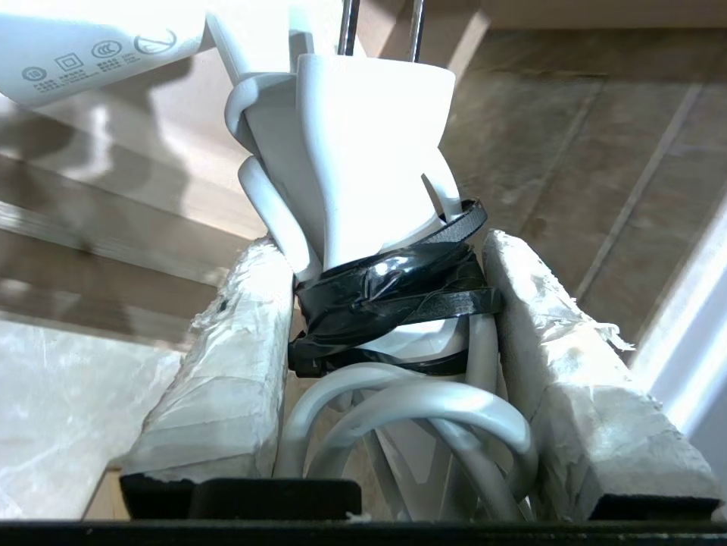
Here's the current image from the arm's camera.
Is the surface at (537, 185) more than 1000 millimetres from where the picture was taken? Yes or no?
No
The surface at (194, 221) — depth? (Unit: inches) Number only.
17.4
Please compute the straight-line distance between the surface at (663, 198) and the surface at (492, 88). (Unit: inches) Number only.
8.6
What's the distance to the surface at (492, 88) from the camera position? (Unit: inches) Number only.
19.6
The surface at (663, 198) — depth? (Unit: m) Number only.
0.351
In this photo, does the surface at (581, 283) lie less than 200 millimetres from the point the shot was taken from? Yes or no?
No
